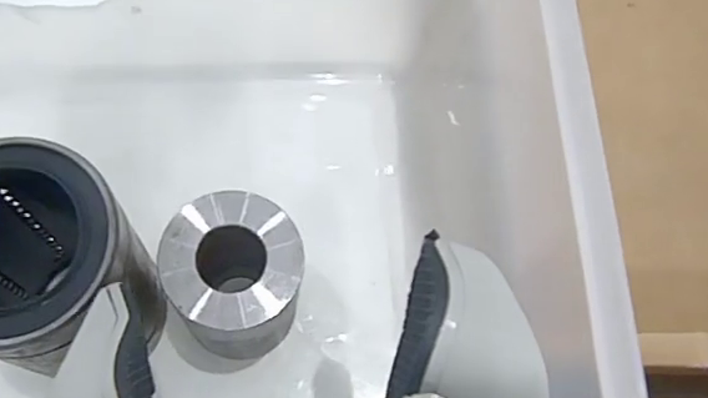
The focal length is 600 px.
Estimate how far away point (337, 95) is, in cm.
22.6
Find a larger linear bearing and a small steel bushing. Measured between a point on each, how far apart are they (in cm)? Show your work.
Larger linear bearing: pixel (6, 255), depth ≈ 16.7 cm
Small steel bushing: pixel (234, 270), depth ≈ 16.7 cm
Difference in the image plane ≈ 6.5 cm
Depth difference = 16.7 − 16.7 = 0.0 cm
Total distance = √(difference in the image plane² + depth difference²) = √(6.5² + 0.0²) = 6.5 cm
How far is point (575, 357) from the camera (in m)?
0.11
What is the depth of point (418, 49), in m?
0.21
